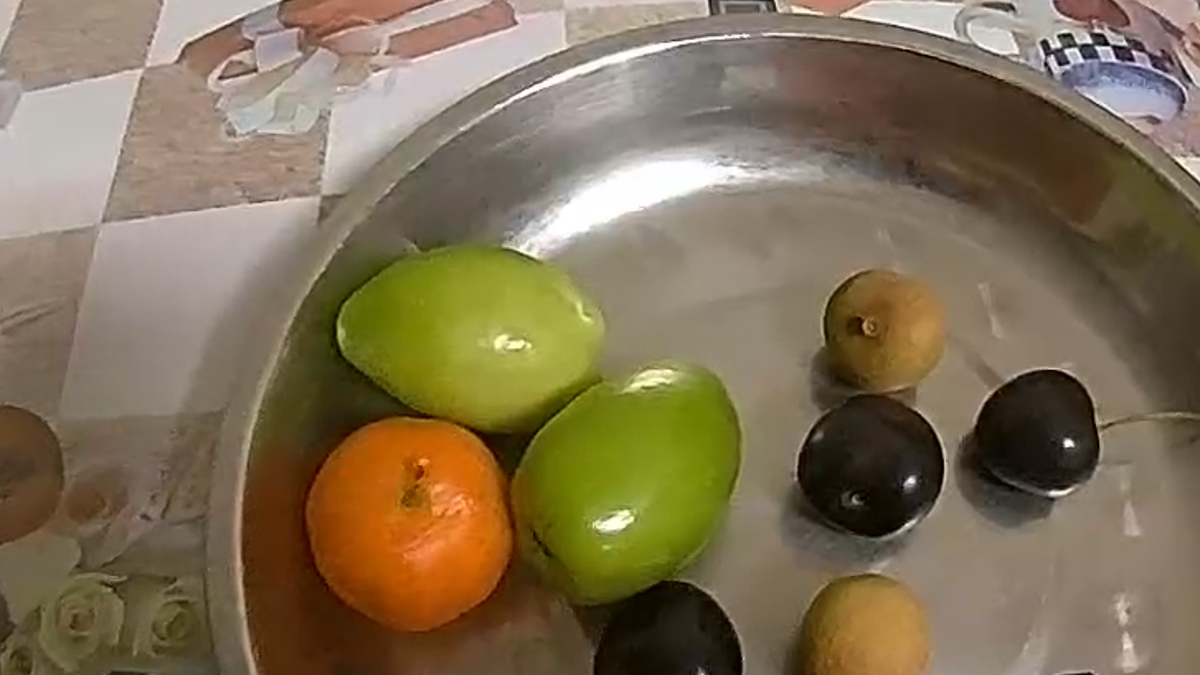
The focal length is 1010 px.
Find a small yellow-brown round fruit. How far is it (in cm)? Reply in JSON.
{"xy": [888, 329], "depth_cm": 20.3}
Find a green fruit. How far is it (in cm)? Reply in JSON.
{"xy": [621, 486], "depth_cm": 17.7}
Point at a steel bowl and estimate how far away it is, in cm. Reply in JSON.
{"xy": [713, 172], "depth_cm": 24.6}
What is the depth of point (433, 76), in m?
0.27
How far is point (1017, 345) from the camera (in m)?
0.22
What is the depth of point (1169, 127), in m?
0.26
